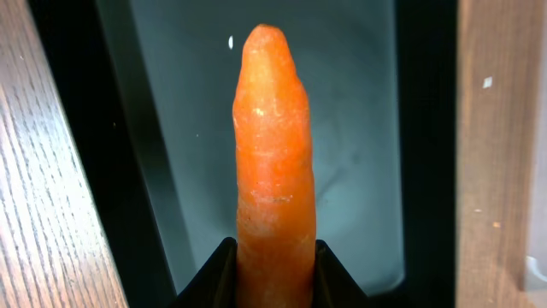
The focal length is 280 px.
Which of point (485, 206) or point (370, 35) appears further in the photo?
point (485, 206)

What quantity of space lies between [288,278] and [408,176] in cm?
15.8

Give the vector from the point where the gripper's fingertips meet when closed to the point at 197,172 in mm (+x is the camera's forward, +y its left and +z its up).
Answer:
(81, 48, 23)

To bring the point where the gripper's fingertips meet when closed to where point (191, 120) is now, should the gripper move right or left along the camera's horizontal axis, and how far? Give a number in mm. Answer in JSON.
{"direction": "left", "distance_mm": 50}

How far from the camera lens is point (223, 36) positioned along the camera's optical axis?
16.4 cm

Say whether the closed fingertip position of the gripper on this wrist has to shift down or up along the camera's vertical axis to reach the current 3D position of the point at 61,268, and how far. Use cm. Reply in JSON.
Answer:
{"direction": "down", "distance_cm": 4.2}

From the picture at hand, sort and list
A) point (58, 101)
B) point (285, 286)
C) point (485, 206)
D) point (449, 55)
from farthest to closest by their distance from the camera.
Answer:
point (485, 206) → point (449, 55) → point (58, 101) → point (285, 286)

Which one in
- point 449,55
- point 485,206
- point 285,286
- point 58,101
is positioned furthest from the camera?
point 485,206

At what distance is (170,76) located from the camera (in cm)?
16.4

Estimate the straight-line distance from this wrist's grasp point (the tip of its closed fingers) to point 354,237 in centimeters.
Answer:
12.7

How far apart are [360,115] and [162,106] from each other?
127 millimetres

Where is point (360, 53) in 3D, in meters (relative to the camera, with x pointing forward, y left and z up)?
(0.177, -0.055, 0.065)

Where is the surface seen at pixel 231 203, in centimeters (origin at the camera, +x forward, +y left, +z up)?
(18.5, 2.9, -3.2)

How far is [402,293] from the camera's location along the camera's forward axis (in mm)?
223

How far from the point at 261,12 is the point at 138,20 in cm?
7.0

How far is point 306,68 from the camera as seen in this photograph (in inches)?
6.88

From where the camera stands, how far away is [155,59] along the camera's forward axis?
6.37 inches

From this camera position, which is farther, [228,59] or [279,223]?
[228,59]

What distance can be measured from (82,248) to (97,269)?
0.058 ft

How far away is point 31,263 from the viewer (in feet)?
0.594

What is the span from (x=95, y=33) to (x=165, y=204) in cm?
10.8

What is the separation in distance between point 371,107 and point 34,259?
0.802 feet

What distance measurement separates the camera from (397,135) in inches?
7.63

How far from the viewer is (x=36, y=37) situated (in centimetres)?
15.4

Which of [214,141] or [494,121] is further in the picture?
[494,121]

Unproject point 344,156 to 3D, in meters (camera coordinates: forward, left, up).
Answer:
(0.190, -0.048, -0.001)

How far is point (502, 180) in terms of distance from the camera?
21.5 cm
